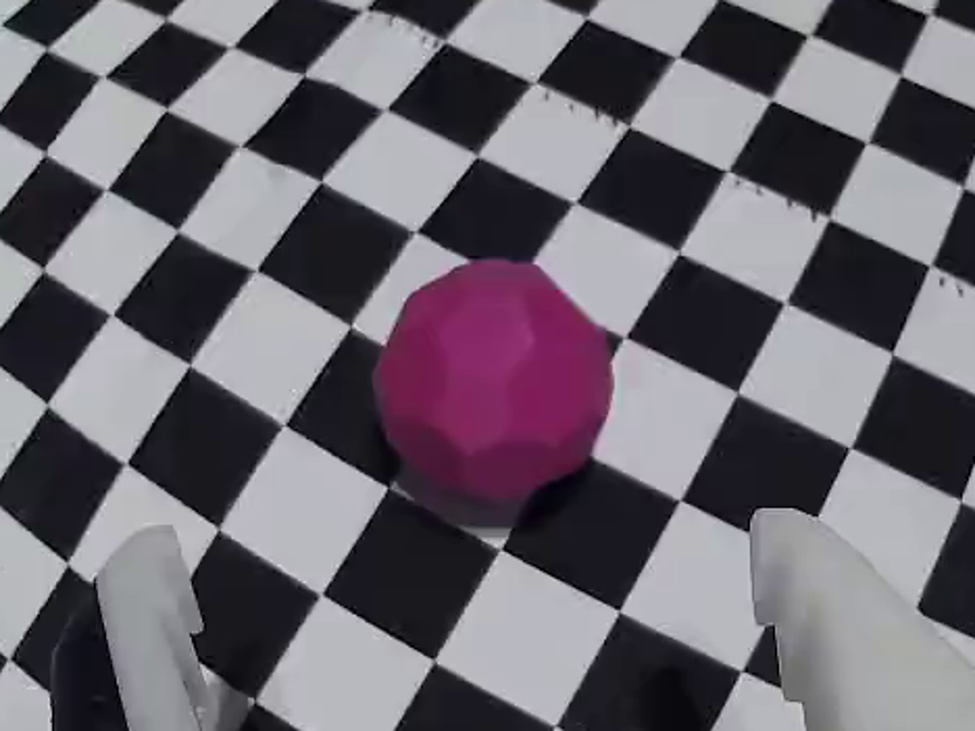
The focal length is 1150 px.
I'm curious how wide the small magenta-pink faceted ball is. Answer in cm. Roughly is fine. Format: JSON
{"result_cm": 3}

